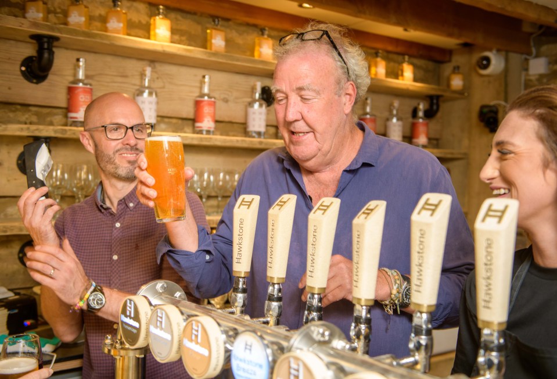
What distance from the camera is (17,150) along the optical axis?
253cm

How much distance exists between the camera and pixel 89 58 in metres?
2.61

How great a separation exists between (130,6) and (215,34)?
1.41 feet

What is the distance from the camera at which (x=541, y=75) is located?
12.2 feet

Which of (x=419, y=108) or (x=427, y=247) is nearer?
(x=427, y=247)

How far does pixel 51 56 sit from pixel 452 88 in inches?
108

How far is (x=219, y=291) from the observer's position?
4.77 ft

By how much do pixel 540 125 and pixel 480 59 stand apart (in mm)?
3130

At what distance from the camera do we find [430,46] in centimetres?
397

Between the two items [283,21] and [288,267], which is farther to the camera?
[283,21]

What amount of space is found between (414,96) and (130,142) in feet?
8.16

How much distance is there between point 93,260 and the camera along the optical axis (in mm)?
1919

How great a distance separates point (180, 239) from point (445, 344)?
2666 millimetres

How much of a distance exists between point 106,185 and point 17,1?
39.5 inches

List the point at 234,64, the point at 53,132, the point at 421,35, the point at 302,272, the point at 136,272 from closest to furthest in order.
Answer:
the point at 302,272, the point at 136,272, the point at 53,132, the point at 234,64, the point at 421,35

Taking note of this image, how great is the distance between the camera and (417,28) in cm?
315

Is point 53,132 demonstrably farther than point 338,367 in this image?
Yes

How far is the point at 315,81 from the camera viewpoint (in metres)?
1.46

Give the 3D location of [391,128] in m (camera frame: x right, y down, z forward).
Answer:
(0.75, -0.40, 3.63)

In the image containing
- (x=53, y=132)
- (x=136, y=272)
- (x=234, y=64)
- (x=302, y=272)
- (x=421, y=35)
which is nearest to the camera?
(x=302, y=272)

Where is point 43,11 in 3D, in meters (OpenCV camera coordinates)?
(-1.00, -0.76, 2.34)

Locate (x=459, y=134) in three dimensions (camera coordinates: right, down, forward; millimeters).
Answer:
(1332, -403, 4035)

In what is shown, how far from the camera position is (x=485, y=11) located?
138 inches
